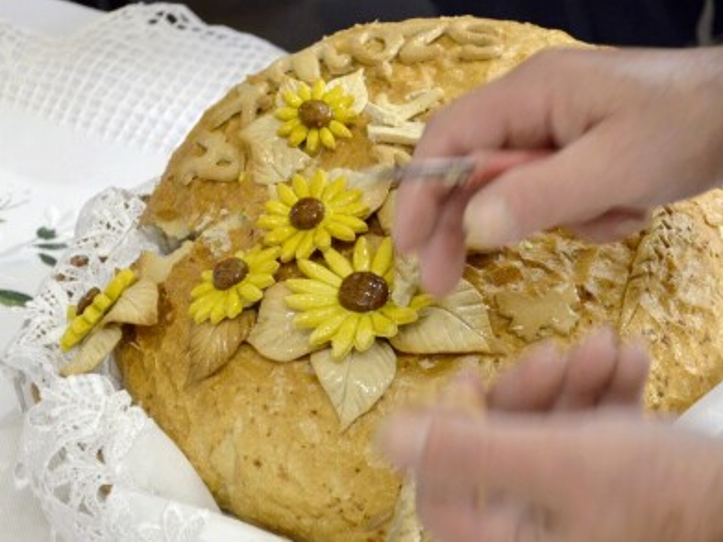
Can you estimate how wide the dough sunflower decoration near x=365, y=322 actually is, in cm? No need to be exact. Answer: 11 centimetres.
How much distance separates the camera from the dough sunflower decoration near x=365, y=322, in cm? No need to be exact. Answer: 88 centimetres.
